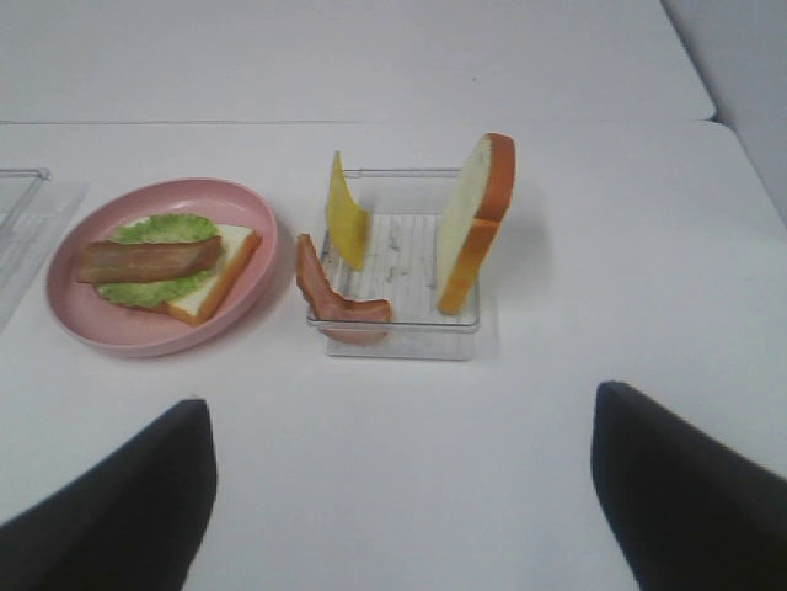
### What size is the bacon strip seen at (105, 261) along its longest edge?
about 123 millimetres

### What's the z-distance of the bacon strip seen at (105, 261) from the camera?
about 542 millimetres

